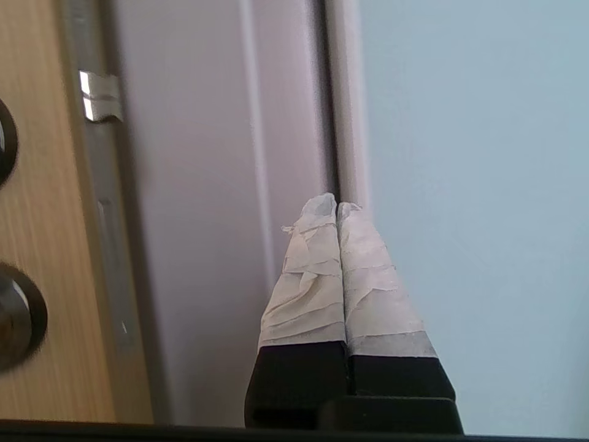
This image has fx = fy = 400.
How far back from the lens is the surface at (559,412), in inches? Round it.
Around 14 in
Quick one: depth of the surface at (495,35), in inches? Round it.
Around 12 in
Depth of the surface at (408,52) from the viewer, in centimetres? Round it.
Around 31 cm
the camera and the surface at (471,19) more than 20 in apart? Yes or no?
No
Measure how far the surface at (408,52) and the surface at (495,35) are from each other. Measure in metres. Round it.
Around 0.07 m
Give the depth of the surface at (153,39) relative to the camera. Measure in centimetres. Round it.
Around 29 cm
